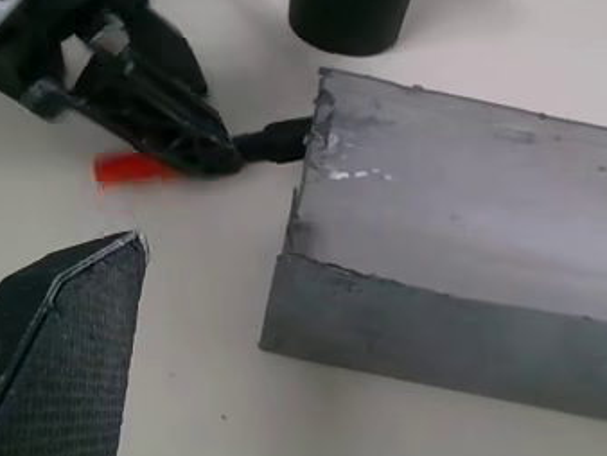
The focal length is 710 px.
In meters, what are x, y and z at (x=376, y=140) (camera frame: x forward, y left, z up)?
(0.261, -0.027, 0.032)

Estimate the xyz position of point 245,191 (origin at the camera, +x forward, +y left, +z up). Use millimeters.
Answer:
(266, 21, 14)

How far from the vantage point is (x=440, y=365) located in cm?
20.7

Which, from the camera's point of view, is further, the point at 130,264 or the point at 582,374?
the point at 582,374

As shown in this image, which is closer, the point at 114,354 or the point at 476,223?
the point at 114,354

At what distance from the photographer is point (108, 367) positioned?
0.086 metres

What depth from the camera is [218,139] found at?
256mm

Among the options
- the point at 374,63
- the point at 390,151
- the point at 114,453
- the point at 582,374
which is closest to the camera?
the point at 114,453

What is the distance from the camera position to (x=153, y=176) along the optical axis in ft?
0.867

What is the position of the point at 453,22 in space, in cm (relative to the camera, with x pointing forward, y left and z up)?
(39.2, -8.4, 11.5)

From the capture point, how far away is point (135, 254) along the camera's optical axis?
3.80 inches

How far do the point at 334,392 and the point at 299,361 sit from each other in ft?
0.047

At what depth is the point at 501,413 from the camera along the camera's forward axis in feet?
0.695

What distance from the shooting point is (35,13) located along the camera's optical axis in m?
0.220

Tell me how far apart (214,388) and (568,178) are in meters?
0.153

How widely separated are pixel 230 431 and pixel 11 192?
0.387ft

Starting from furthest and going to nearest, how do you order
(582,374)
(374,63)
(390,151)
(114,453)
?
(374,63), (390,151), (582,374), (114,453)

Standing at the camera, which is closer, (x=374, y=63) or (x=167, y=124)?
(x=167, y=124)

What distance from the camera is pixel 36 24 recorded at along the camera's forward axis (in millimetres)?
223

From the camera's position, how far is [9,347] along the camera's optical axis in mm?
66

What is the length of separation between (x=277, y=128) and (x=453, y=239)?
0.266ft

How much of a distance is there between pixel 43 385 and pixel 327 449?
0.460 ft

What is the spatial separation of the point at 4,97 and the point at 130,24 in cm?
7.7
